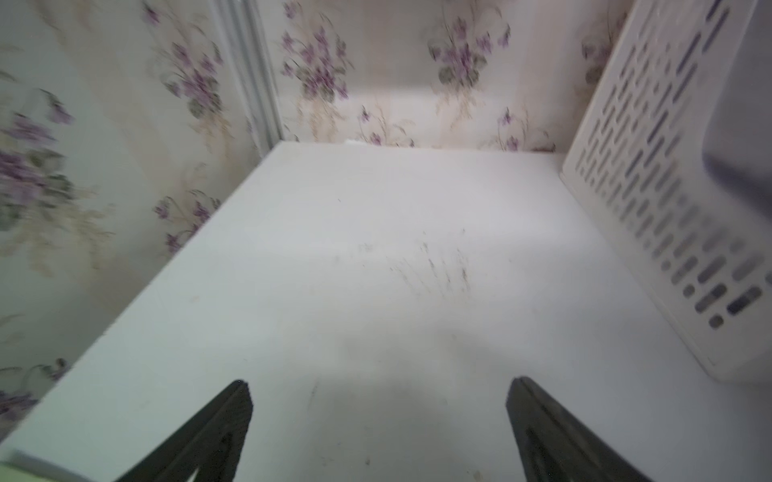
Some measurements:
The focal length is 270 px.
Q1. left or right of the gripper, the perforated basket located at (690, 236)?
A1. Hmm, right.

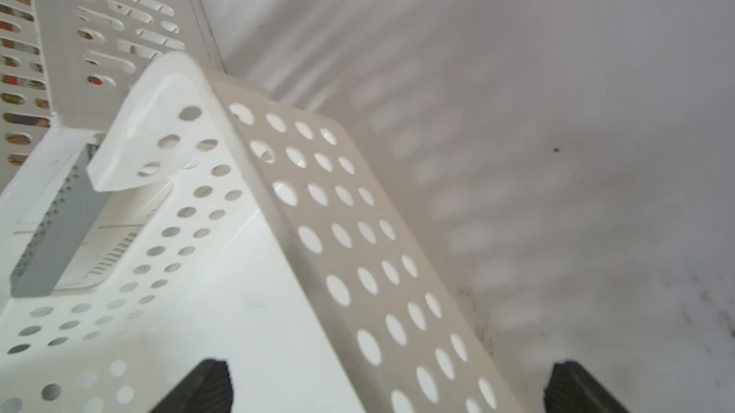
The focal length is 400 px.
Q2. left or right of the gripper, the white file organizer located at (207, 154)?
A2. Hmm, left.

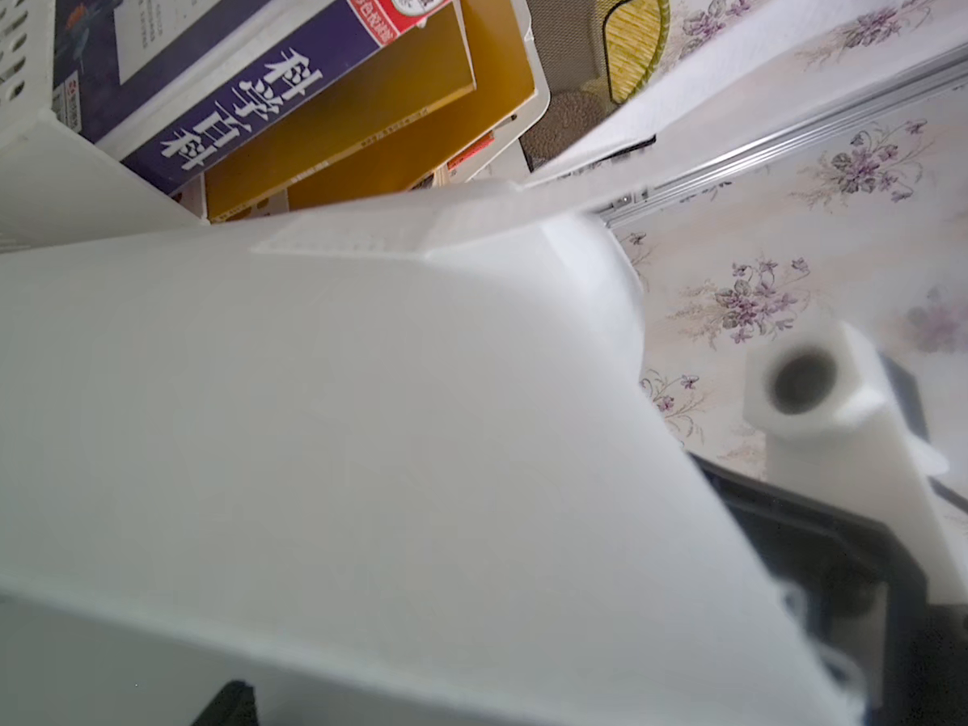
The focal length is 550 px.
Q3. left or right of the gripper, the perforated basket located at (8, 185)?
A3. Hmm, left.

